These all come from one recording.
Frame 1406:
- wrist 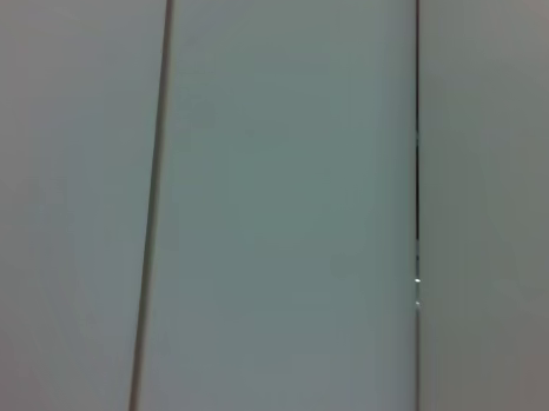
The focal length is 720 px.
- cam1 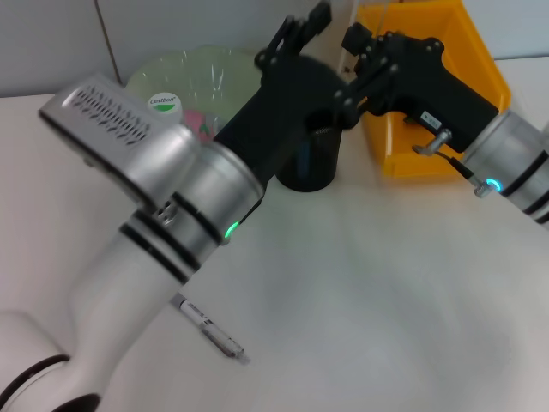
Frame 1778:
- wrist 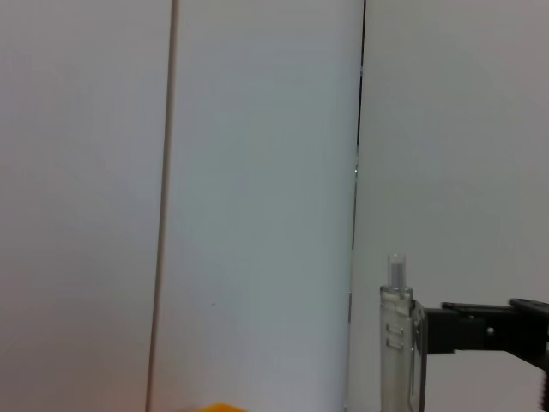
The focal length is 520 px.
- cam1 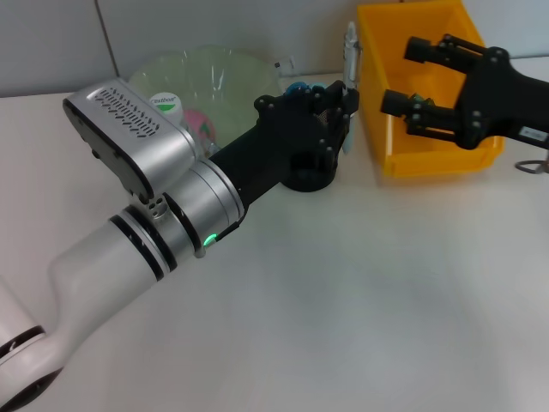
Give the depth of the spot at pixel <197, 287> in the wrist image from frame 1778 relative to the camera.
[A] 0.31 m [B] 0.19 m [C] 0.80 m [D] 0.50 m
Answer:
D
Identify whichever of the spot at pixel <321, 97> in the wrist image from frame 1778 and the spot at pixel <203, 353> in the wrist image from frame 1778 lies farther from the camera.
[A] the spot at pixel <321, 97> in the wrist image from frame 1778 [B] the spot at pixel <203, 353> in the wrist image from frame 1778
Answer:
A
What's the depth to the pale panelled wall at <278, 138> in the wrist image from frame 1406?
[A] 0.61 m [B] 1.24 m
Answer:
A
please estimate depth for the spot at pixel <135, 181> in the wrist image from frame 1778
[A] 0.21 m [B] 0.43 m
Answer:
B
